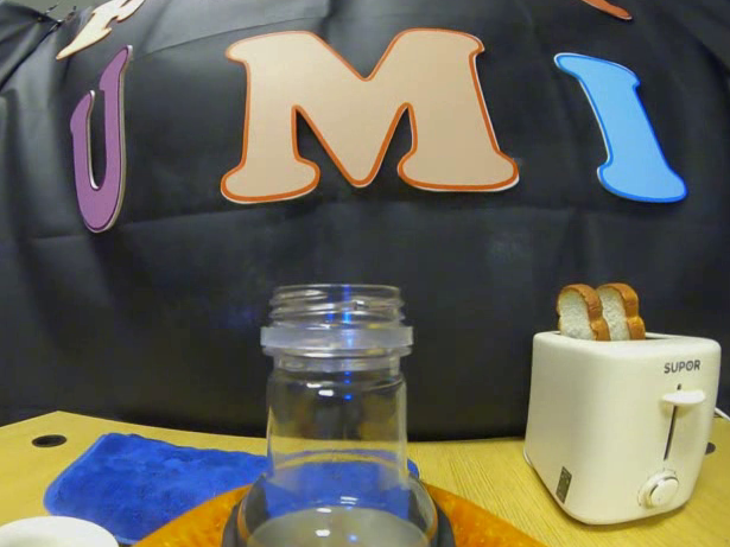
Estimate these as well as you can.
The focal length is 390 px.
depth reading for point (597, 377) = 0.233 metres.
measured depth of point (280, 527) = 0.080 metres.
depth reading for point (306, 128) = 0.459 metres.
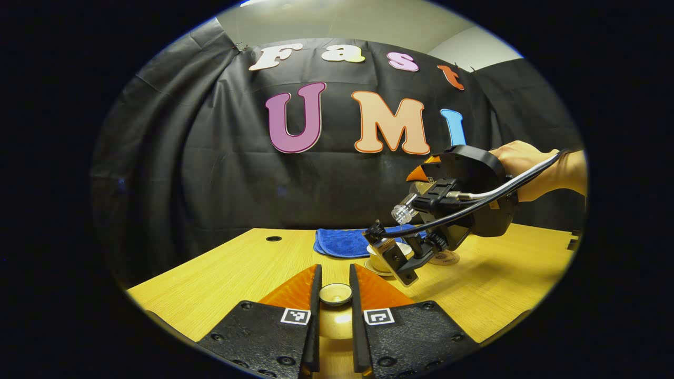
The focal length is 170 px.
depth reading for the wooden table at (226, 273) = 0.246 metres.
measured depth of point (314, 120) = 0.537 metres.
depth reading for point (248, 268) = 0.290 metres.
